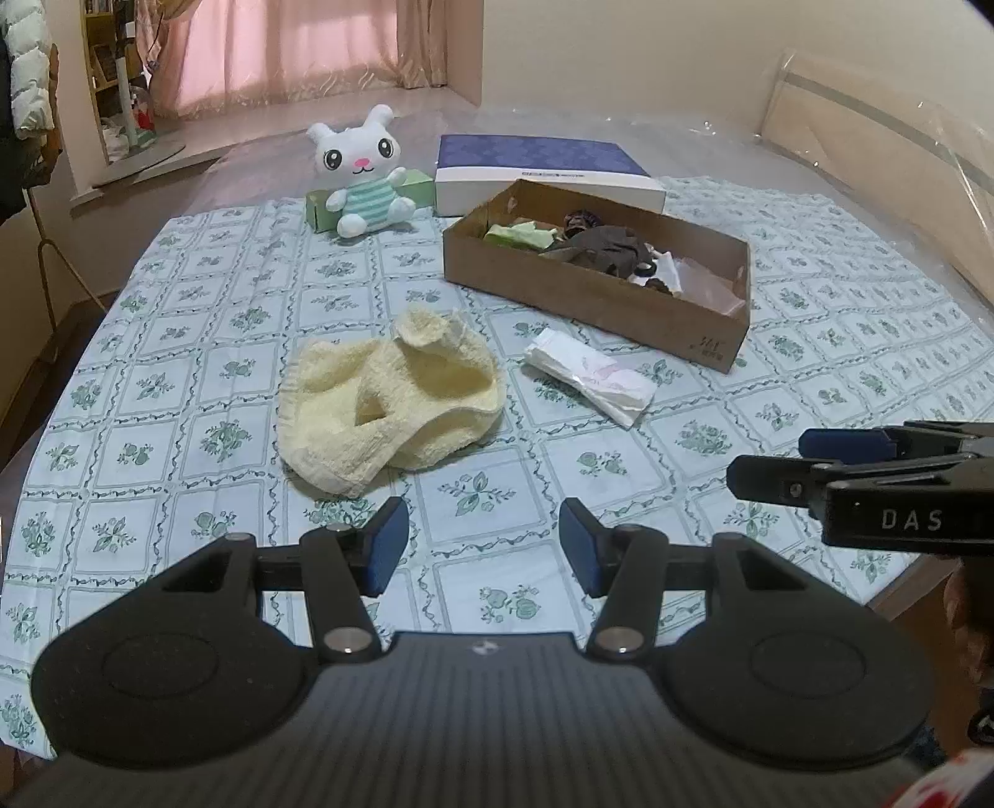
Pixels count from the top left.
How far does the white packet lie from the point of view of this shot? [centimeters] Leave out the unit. 39.1
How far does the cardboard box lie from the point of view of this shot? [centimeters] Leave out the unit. 45.1
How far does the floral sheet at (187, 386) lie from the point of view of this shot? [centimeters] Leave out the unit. 39.2
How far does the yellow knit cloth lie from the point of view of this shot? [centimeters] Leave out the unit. 33.1
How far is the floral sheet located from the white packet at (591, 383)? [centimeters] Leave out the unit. 38.5
